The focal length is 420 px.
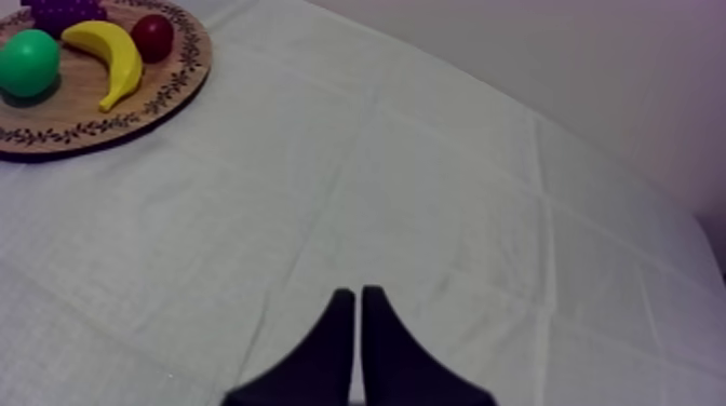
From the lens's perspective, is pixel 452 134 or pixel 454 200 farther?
pixel 452 134

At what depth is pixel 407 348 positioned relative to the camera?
0.247 ft

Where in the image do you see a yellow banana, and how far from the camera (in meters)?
(111,61), 0.364 meters

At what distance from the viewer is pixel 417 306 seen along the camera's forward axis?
0.311 m

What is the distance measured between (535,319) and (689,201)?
0.522 m

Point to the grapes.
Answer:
[62,13]

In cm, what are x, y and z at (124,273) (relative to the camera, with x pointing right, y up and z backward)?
(-18.1, -5.0, -26.2)

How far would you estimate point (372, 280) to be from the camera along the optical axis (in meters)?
0.314

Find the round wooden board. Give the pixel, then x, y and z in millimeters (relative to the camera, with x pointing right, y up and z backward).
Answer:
[96, 135], at (-256, 64, -321)

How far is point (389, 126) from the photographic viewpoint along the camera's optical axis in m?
0.453

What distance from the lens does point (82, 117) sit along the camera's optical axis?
0.333 m

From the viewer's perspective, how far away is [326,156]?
15.56 inches

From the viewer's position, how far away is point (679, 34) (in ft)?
1.525

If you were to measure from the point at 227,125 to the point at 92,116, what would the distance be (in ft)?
0.468

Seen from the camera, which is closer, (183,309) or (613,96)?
(183,309)

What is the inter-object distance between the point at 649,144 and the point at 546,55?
0.230 meters

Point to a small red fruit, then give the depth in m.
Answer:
(152, 35), 0.392 m

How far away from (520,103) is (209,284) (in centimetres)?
51.2

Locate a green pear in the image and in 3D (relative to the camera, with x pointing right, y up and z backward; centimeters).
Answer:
(28,66), at (-34.8, 13.9, -29.9)

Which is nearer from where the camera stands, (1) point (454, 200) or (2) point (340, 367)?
(2) point (340, 367)

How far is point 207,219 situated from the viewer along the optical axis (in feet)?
1.028

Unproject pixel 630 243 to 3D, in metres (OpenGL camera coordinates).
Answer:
(0.320, -0.049, -0.456)
